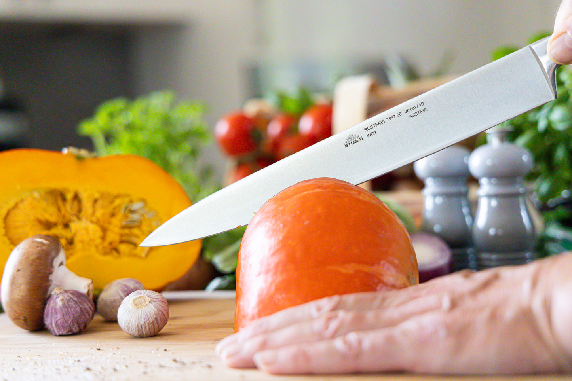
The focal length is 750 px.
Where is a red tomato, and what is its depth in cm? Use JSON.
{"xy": [247, 169], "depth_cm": 85.2}
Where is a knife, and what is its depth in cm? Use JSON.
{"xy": [381, 140], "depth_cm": 45.2}
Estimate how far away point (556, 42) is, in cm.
43.0
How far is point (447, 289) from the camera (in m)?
0.350
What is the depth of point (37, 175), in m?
0.475
